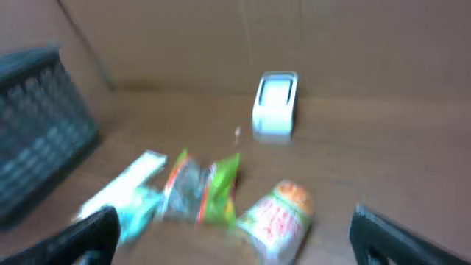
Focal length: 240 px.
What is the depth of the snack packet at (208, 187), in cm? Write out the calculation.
Physical size ≈ 12.2 cm
Endpoints: (166, 184), (233, 189)
Apparent size = √((233 - 166)² + (189 - 184)²) = 67 px
Depth = focal length · physical size / apparent size = 240 · 12.2 / 67 = 43.7 cm
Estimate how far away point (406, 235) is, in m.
0.067
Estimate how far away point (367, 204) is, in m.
0.380
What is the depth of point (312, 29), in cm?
52.7
